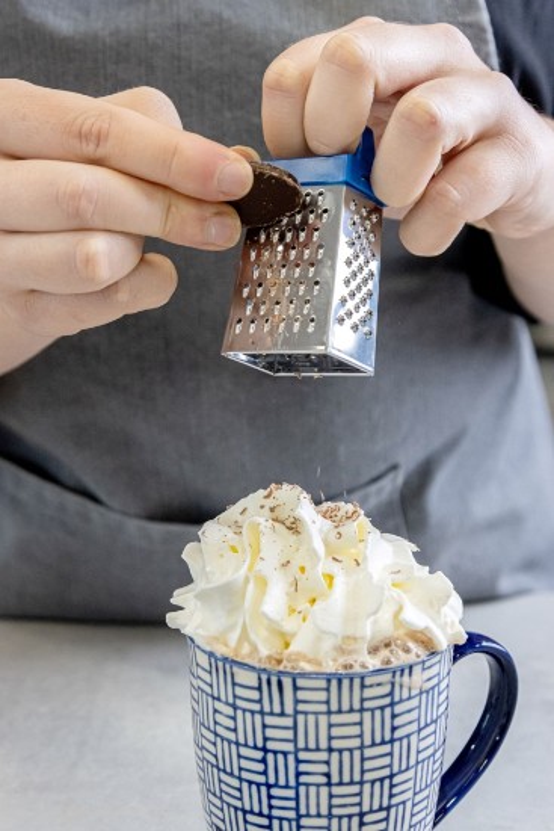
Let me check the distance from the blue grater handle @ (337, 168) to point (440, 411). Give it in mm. 206 mm
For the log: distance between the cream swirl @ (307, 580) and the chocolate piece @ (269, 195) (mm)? 116 mm
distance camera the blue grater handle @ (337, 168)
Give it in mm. 521 mm
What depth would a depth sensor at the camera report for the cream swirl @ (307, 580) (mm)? 500 mm
